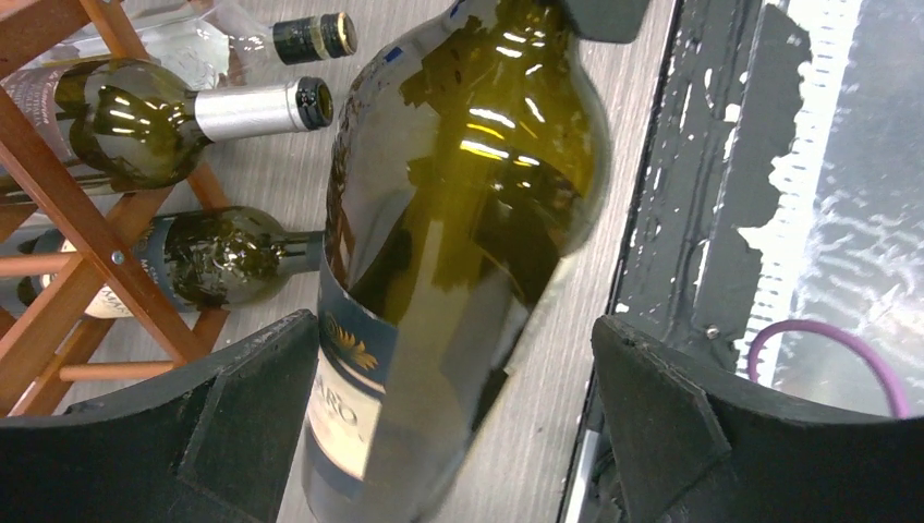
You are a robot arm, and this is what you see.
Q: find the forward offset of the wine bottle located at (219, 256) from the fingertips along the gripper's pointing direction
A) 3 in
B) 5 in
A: B) 5 in
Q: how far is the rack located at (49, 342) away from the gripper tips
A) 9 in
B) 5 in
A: A) 9 in
